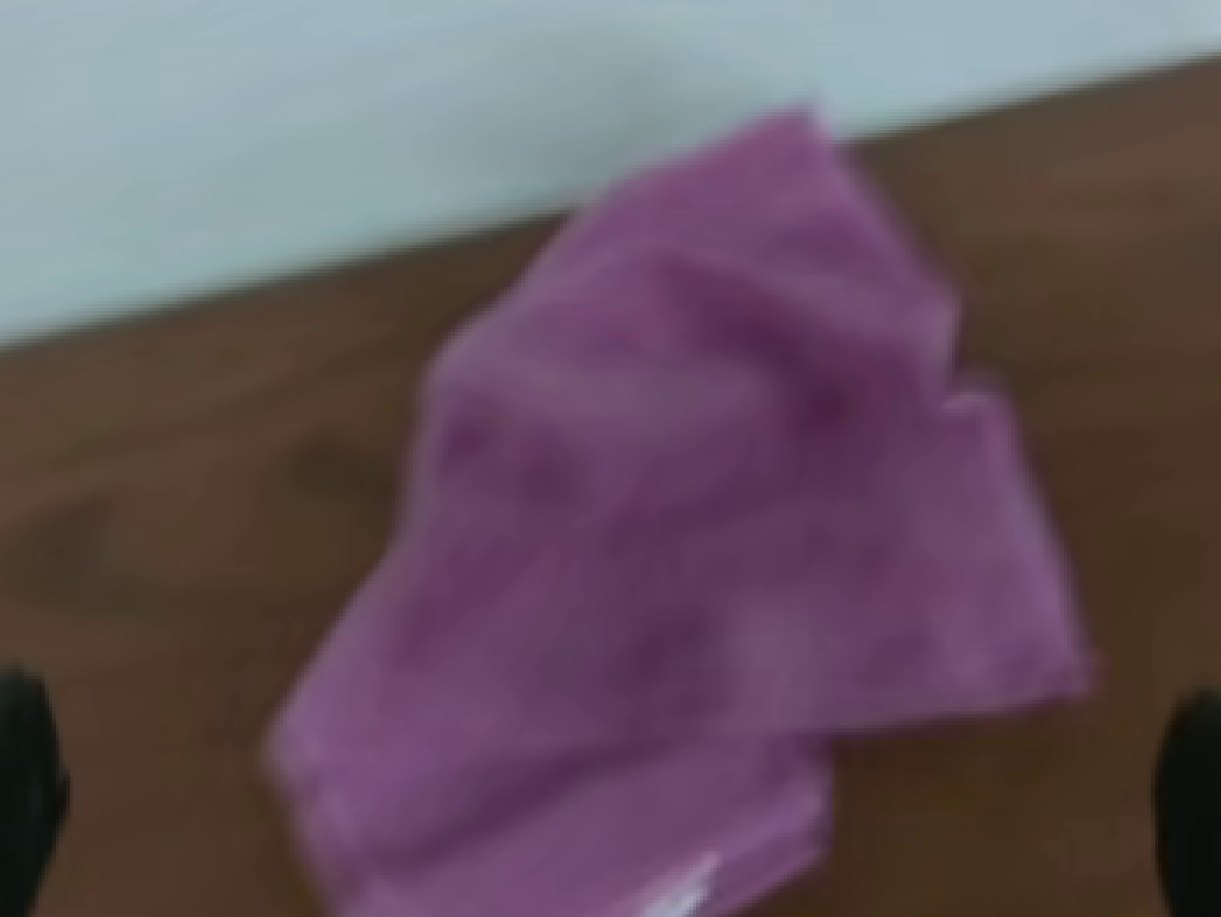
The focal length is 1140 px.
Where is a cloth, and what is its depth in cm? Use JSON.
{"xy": [722, 568], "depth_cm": 30.4}
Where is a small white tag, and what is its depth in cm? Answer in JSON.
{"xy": [673, 904], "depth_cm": 25.1}
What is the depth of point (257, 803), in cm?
26.8
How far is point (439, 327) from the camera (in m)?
0.35
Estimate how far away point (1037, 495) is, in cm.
31.8
